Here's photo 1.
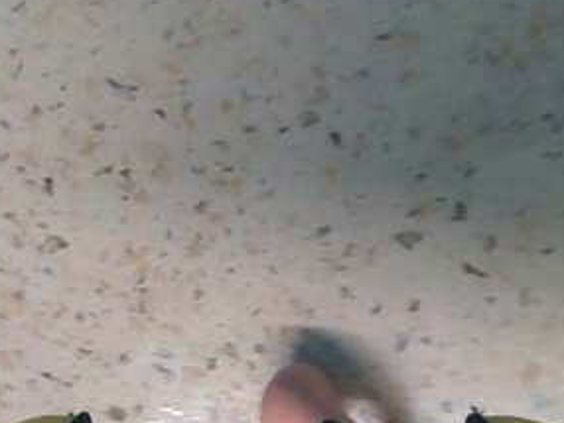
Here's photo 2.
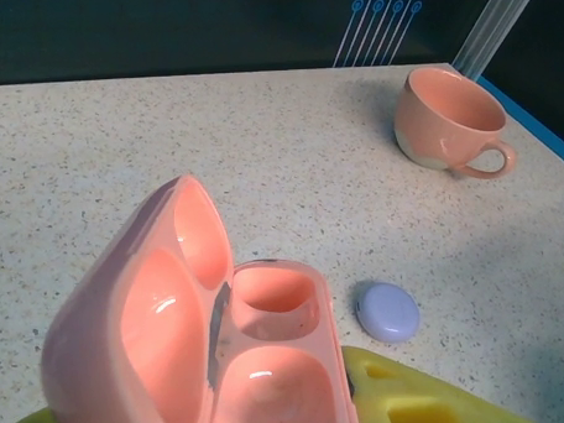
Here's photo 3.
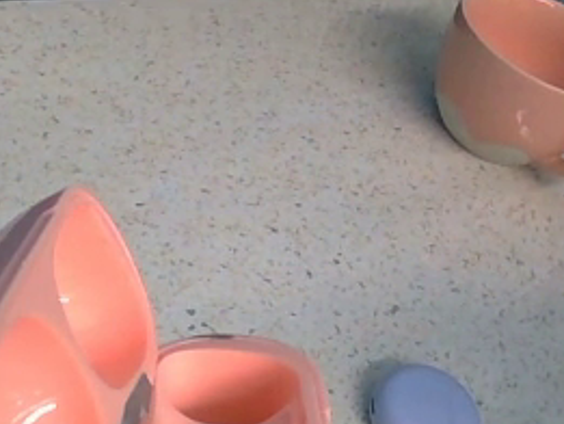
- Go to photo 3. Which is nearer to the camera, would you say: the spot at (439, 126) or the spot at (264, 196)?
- The spot at (264, 196).
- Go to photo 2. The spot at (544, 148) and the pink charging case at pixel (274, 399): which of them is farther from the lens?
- The spot at (544, 148).
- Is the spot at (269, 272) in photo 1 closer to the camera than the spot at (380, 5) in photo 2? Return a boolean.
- True
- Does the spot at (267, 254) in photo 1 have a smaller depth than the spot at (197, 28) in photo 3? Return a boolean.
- True
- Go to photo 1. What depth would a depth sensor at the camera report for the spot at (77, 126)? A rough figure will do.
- 15 cm.
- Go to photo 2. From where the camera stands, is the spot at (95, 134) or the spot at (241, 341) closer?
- The spot at (241, 341).
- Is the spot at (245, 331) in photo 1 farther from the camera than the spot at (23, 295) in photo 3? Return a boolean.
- True
